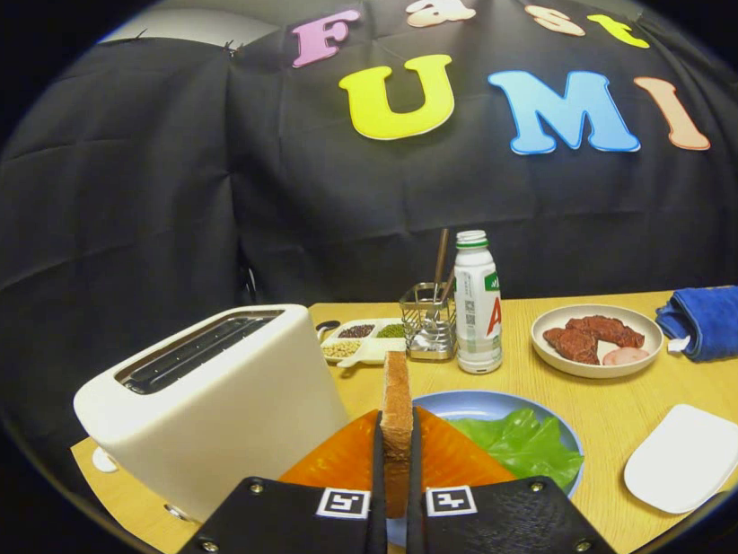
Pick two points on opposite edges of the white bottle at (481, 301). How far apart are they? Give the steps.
Physical span ≈ 5.6 cm
Edges: (455, 302), (500, 301)
Span in the image = √((500 − 455)² + (302 − 301)²) = 45 px
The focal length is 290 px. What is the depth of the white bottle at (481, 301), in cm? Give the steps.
Distance = focal length × physical span ÷ span in the image = 290 × 5.6 ÷ 45 = 36.1 cm
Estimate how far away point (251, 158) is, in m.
0.78
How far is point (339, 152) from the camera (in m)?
0.71
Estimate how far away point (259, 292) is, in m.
0.92
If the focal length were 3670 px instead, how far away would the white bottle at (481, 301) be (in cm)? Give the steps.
Distance = focal length × physical span ÷ span in the image = 3670 × 5.6 ÷ 45 = 456.7 cm
